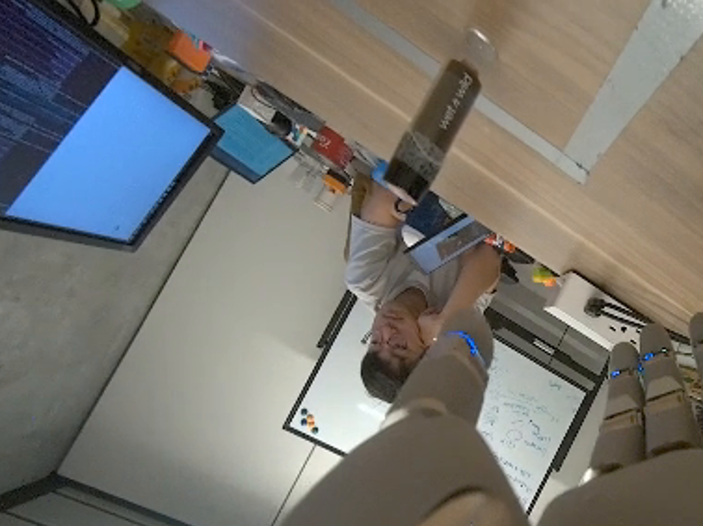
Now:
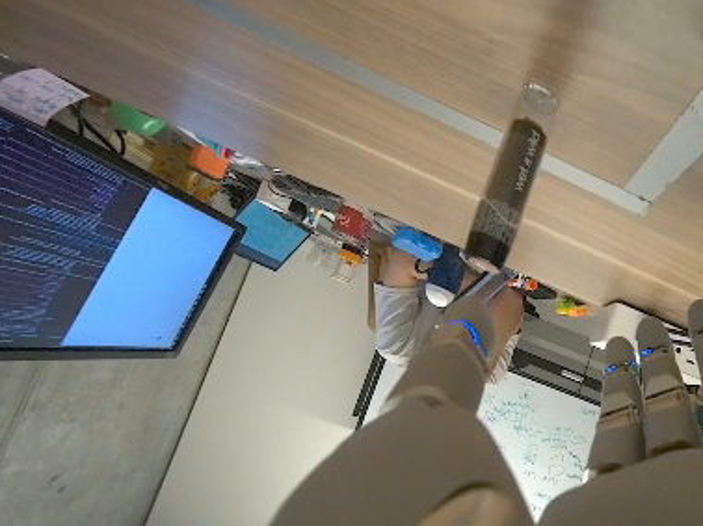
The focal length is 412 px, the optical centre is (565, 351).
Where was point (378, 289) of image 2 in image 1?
[356, 222]
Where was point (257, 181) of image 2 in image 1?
[241, 84]
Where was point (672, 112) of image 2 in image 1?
[594, 82]
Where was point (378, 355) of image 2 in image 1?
[349, 293]
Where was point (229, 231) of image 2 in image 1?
[205, 130]
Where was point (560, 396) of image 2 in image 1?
[529, 365]
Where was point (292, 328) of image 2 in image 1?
[266, 247]
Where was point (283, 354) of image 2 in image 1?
[253, 272]
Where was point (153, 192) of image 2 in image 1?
[122, 71]
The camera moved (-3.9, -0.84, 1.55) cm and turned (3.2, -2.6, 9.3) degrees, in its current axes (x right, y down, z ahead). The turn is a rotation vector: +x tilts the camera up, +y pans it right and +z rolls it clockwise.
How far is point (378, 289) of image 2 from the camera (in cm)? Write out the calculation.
In image 1: (356, 222)
Lens distortion: small, but non-square pixels can throw off triangulation
Depth by eye ≈ 118.1 cm
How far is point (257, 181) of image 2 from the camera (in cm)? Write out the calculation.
In image 1: (241, 84)
Lens distortion: small, but non-square pixels can throw off triangulation
Depth by eye ≈ 114.9 cm
